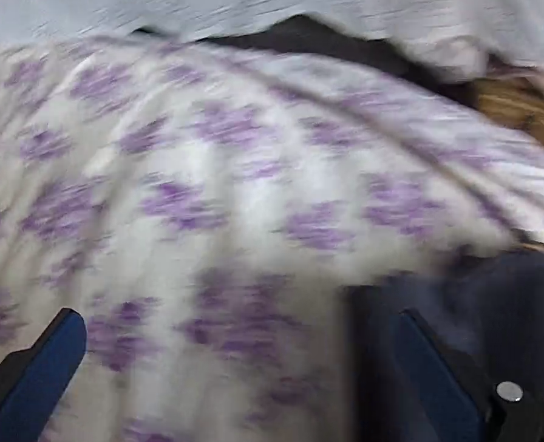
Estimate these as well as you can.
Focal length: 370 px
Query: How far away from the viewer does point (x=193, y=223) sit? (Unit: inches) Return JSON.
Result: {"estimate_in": 9.8}
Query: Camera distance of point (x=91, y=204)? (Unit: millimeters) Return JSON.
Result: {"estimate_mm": 245}
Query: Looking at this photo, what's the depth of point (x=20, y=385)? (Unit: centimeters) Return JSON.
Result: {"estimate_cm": 6.8}
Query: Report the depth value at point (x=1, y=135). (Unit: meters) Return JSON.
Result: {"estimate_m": 0.291}
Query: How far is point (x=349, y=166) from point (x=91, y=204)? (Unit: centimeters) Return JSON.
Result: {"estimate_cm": 20.4}
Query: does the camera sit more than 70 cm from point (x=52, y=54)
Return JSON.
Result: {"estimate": false}
